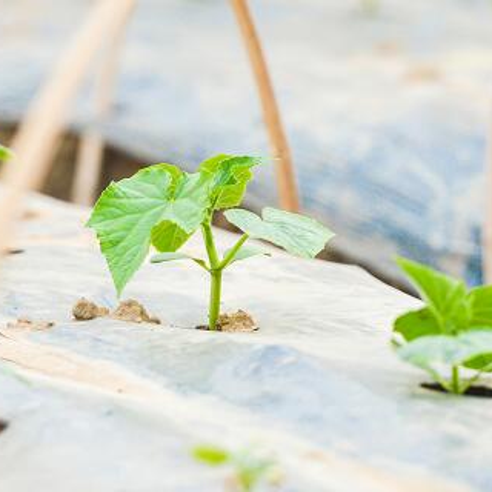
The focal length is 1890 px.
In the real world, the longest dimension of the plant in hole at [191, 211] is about 0.16 m.
